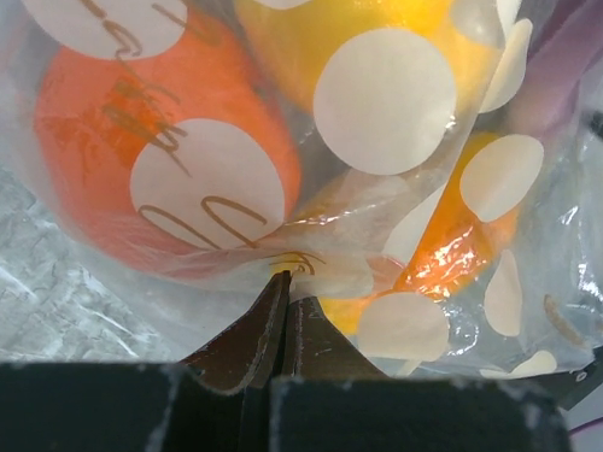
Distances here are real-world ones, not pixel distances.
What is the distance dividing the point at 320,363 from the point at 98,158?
9.5cm

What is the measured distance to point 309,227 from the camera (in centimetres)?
14.3

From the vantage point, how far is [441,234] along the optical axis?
15.9cm

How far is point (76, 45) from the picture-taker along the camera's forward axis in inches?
5.00

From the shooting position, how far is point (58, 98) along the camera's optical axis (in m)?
0.134

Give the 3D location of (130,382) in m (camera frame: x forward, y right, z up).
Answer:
(0.033, -0.012, -0.011)

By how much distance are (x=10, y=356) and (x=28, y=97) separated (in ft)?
0.405

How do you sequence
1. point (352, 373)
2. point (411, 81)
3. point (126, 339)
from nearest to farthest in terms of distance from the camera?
point (352, 373), point (411, 81), point (126, 339)

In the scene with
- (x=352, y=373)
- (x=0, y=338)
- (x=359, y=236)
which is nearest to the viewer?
(x=352, y=373)

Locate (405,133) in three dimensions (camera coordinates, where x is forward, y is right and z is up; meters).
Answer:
(0.126, 0.028, 0.025)

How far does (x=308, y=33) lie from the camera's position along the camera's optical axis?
0.402ft

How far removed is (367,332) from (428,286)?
0.026 meters

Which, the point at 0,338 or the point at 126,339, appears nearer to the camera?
the point at 0,338

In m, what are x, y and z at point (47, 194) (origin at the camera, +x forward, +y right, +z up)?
(0.161, -0.086, 0.011)

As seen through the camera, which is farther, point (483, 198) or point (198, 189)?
point (483, 198)

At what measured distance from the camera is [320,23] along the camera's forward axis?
0.121 metres

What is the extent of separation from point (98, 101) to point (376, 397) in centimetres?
12.6

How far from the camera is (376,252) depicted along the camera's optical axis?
0.144 metres

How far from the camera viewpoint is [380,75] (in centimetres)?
12.1

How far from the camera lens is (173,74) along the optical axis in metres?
0.130

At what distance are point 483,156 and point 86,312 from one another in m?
0.171

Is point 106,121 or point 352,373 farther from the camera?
point 106,121

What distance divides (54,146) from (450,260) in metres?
0.131
